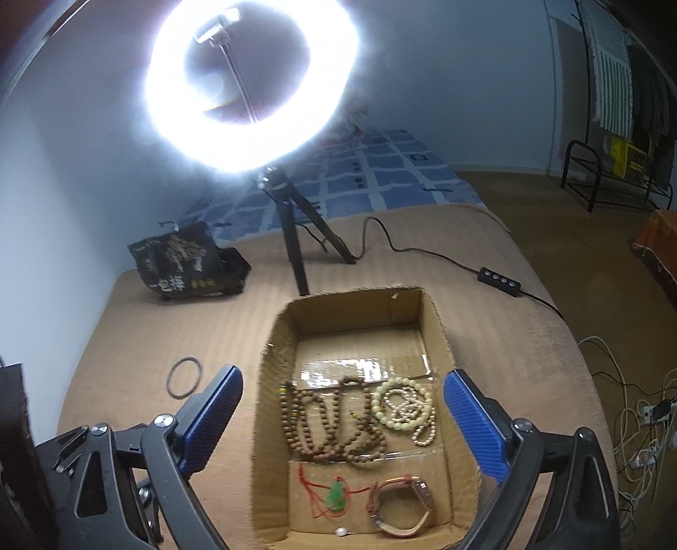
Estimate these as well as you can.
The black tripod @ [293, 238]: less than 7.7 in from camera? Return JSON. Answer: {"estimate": false}
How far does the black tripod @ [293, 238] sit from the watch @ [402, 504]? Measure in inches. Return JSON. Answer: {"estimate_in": 13.4}
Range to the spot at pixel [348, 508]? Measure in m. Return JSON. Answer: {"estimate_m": 0.180}
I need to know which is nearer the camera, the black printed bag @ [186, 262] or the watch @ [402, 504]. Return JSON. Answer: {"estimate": "watch"}
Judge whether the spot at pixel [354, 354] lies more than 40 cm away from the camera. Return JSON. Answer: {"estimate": false}
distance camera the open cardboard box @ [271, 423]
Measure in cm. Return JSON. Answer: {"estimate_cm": 22.0}
